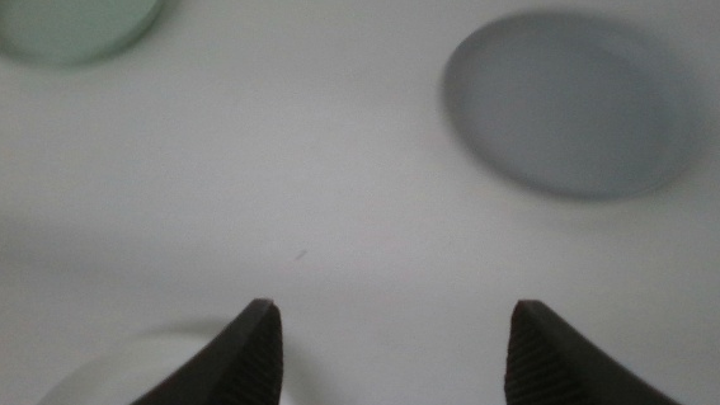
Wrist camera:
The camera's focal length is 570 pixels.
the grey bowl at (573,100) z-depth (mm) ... 440
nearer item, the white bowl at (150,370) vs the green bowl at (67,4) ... white bowl
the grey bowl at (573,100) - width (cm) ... 19
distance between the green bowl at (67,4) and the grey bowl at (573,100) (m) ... 0.43
